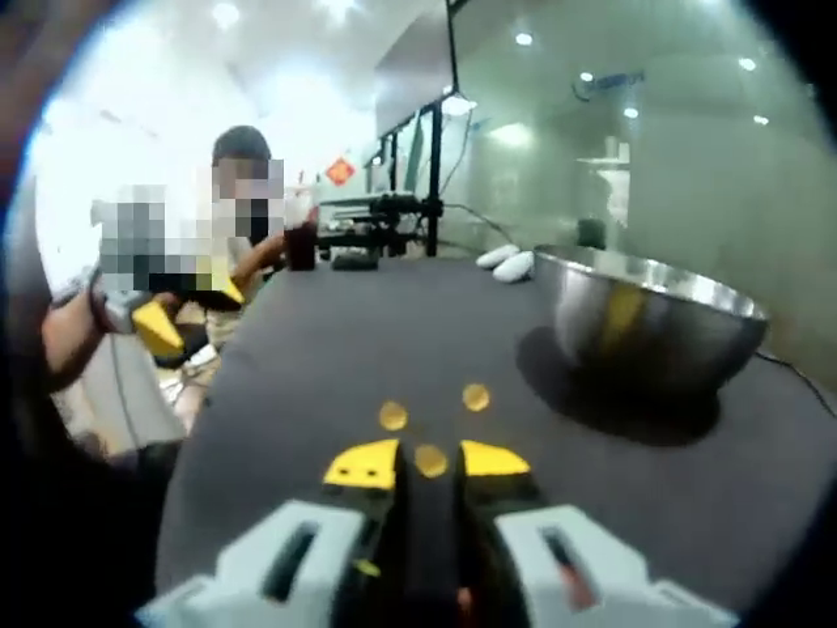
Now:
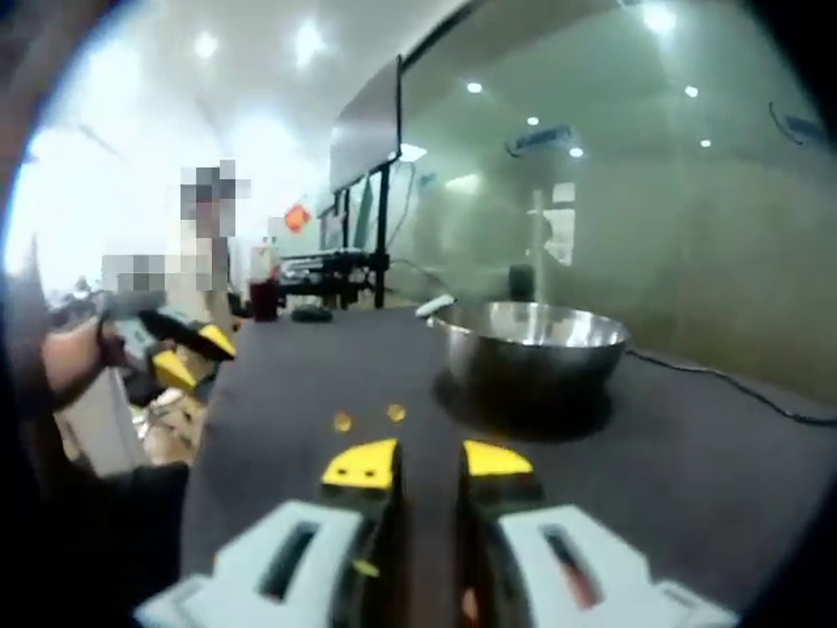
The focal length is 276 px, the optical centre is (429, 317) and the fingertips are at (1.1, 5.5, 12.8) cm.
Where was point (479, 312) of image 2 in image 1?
[587, 256]
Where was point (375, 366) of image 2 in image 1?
[435, 324]
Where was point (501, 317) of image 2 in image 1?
[611, 267]
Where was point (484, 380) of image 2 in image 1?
[600, 342]
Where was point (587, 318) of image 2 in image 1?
[707, 283]
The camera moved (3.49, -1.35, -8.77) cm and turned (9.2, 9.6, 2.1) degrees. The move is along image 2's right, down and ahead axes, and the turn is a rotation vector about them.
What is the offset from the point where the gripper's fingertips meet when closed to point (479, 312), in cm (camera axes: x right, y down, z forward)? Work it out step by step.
Match in image 1: (587, 256)
Lens distortion: too large to triangulate
Estimated depth ≈ 34.0 cm
Right of the camera = (x - centre x) × depth / focal length = (479 - 429) × 34.0 / 276 = 6.2 cm
Down from the camera = (y - centre y) × depth / focal length = (312 - 317) × 34.0 / 276 = -0.6 cm
From the fingertips = (right, down, depth) - fingertips = (6.2, -0.6, 34.0) - (1.1, 5.5, 12.8) = (5.1, -6.1, 21.2) cm
Would the fingertips close on that exact spot? no
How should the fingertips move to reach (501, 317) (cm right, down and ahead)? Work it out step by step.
Match in image 1: (611, 267)
Lens distortion: too large to triangulate
Estimated depth ≈ 34.7 cm
Right of the camera ≈ 9.3 cm
Down from the camera ≈ 0.0 cm
From the fingertips = (right, down, depth) - fingertips = (9.3, 0.0, 34.7) - (1.1, 5.5, 12.8) = (8.2, -5.5, 21.9) cm
Would the fingertips close on that exact spot? no
